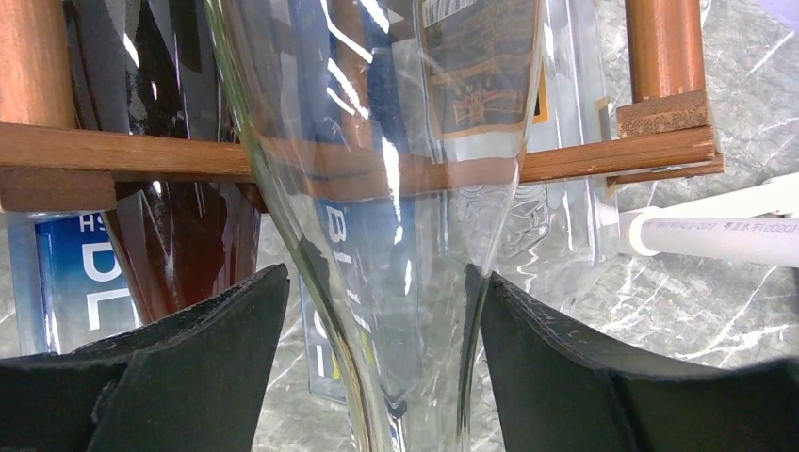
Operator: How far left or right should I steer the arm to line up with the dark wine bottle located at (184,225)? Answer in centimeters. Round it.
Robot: left: 8 cm
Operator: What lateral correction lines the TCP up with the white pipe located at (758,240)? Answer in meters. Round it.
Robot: right: 0.20 m
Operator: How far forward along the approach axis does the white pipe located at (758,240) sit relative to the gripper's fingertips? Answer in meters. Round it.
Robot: around 0.05 m
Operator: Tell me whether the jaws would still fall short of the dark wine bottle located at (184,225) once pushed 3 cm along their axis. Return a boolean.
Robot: false
